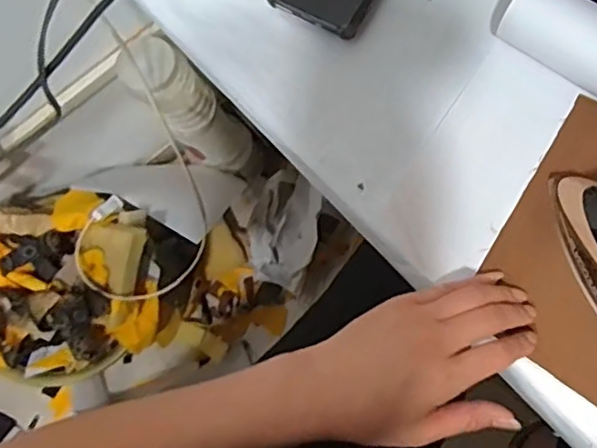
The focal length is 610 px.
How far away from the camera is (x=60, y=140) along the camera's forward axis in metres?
0.947

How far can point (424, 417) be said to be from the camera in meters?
0.390

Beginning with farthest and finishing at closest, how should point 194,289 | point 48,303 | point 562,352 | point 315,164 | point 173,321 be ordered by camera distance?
point 194,289 → point 173,321 → point 48,303 → point 315,164 → point 562,352

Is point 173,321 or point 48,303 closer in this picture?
point 48,303

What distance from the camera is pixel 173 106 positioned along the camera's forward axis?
0.850 metres

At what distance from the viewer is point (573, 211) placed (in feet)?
1.288

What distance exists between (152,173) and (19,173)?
26.2 cm

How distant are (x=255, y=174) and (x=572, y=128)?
780 millimetres

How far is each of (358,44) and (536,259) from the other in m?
0.217

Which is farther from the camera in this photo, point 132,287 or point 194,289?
point 194,289

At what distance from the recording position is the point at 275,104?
1.598 feet

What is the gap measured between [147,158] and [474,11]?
78.8 centimetres

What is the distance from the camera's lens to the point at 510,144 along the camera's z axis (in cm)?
43.9

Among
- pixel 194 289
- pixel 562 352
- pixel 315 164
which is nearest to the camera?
pixel 562 352

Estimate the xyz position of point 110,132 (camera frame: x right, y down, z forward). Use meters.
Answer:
(-0.276, -0.149, 1.007)

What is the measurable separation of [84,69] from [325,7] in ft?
1.524

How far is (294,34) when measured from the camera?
477 mm

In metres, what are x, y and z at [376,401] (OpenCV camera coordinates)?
(0.050, 0.103, 0.377)

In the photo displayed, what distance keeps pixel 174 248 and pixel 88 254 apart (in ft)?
1.032

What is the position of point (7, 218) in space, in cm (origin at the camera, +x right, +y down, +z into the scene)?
(-37.0, -1.7, 91.3)

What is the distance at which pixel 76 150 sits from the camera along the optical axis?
3.255 ft

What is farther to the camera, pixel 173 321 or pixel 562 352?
pixel 173 321

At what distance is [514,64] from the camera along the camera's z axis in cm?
44.7
